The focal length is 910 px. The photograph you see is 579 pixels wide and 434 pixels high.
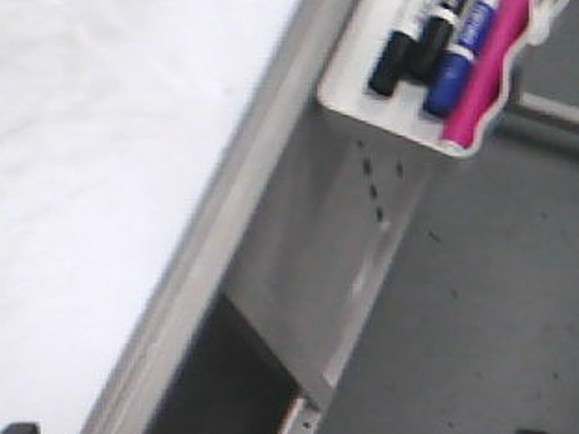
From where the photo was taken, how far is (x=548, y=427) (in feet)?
3.46

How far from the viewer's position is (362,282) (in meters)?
0.70

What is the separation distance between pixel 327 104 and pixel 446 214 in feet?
2.43

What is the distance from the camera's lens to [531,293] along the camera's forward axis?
3.663 feet

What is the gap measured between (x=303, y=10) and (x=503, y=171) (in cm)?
91.1

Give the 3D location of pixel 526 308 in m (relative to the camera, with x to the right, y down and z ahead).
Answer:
(0.286, 0.111, 1.111)

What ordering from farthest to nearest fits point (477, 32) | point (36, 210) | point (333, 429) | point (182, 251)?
point (333, 429) → point (477, 32) → point (182, 251) → point (36, 210)

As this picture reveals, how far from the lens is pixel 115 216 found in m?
0.28

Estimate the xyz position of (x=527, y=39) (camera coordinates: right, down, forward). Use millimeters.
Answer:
(124, -92, 481)

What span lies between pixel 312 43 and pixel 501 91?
0.17 metres

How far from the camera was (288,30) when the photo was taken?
1.013 ft

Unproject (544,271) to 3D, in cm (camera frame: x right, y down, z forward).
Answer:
(31.1, 6.7, 112.3)

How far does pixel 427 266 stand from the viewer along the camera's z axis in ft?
3.78

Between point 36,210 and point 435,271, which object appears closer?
point 36,210

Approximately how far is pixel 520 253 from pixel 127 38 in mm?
929

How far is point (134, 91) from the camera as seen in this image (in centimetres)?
27.8

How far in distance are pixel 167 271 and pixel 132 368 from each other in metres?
0.03

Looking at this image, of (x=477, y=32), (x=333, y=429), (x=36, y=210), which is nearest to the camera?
(x=36, y=210)

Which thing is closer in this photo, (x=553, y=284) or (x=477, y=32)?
(x=477, y=32)

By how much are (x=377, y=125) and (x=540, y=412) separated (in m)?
0.71

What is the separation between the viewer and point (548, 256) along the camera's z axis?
44.49 inches

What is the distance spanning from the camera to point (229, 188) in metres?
0.30

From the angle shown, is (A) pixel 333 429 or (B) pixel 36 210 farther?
(A) pixel 333 429
